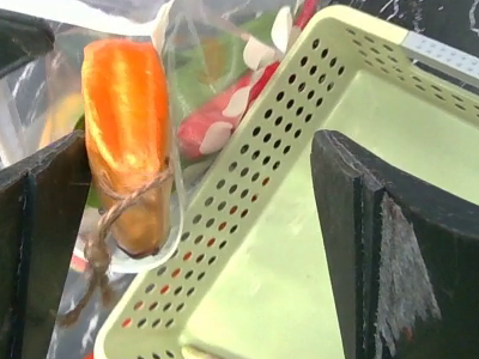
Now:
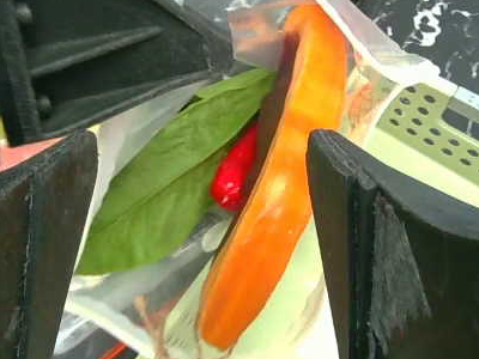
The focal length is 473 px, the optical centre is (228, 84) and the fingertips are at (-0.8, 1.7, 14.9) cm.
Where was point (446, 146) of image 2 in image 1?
[435, 92]
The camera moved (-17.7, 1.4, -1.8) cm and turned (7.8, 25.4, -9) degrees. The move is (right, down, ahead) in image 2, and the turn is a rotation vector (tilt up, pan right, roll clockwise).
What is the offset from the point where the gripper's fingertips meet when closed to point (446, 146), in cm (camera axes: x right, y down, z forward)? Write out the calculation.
Same point in image 1: (435, 92)
Lens distortion: small
Corrected for the turn = (435, 92) rotated by (-7.8, -25.4, 9) degrees = (207, 169)
Disparity in x = 207 - 446 = -239 px
Pixels from centre = 207 - 228 = -21 px
Depth = (focal length × move right - pixels from centre × move ahead) / disparity = (473 × (-17.7) - (-21) × (-1.8)) / (-239) = (-8372.1 - 37.8) / (-239) = -8409.9 / (-239) = 35.2 cm
Right of the camera = (x - centre x) × depth / focal length = (446 - 228) × 35.2 / 473 = 16.2 cm
Down from the camera = (y - centre y) × depth / focal length = (146 - 84) × 35.2 / 473 = 4.6 cm
From the fingertips = (right, down, depth) - fingertips = (16.2, 4.6, 35.2) - (-0.8, 1.7, 14.9) = (17.0, 2.9, 20.3) cm
If I closed now, would that point be between the fingertips? no
